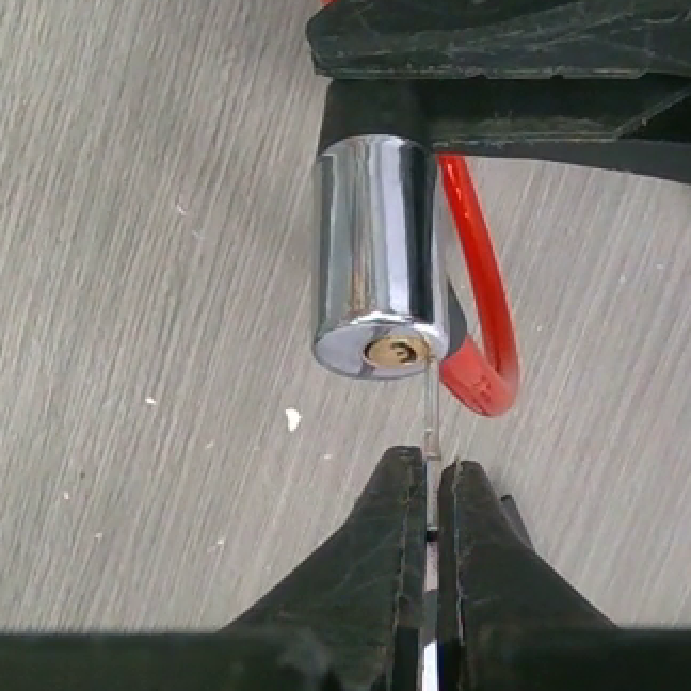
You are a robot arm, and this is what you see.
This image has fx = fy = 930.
Longest visible extent of the cylinder located at 382,286?
45 mm
Grasp planning: width of the cylinder located at 382,286?
21 mm
Camera distance of the cylinder located at 382,286?
160 mm
